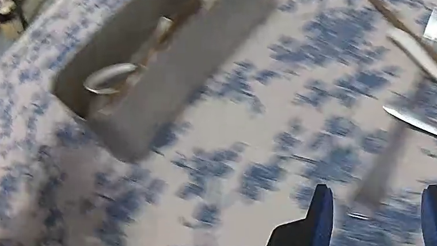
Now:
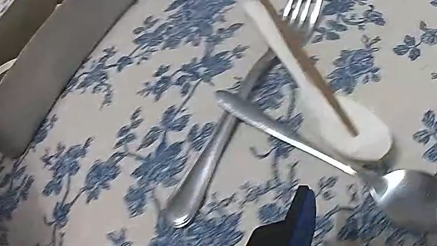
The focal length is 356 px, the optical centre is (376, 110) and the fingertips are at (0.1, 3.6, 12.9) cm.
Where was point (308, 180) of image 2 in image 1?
out of view
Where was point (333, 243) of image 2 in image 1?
out of view
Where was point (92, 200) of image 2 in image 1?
[252, 200]
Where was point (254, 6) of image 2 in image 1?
[399, 33]
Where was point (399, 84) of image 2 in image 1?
out of view
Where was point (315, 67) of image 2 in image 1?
out of view
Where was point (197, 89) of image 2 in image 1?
[360, 101]
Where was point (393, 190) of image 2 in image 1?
out of view
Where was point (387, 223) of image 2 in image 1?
out of view
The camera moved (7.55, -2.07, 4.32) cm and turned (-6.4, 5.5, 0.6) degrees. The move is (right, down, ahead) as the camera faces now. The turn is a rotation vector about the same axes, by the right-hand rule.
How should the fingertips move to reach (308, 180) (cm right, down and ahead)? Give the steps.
Match in image 1: out of view, so can't triangulate
Depth ≈ 17.3 cm
Right of the camera = (x − centre x) × depth ÷ focal length = (308 − 376) × 17.3 ÷ 356 = -3.3 cm
Down from the camera = (y − centre y) × depth ÷ focal length = (180 − 110) × 17.3 ÷ 356 = 3.4 cm
From the fingertips = (right, down, depth) − fingertips = (-3.3, 3.4, 17.3) − (0.1, 3.6, 12.9) = (-3.4, -0.2, 4.4) cm
Would the fingertips close on that exact spot? no
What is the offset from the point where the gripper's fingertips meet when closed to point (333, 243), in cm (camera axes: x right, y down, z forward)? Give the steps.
Match in image 1: out of view, so can't triangulate
Depth ≈ 15.6 cm
Right of the camera ≈ -2.0 cm
Down from the camera ≈ 6.2 cm
From the fingertips = (right, down, depth) − fingertips = (-2.0, 6.2, 15.6) − (0.1, 3.6, 12.9) = (-2.1, 2.6, 2.7) cm
Would the fingertips close on that exact spot? no
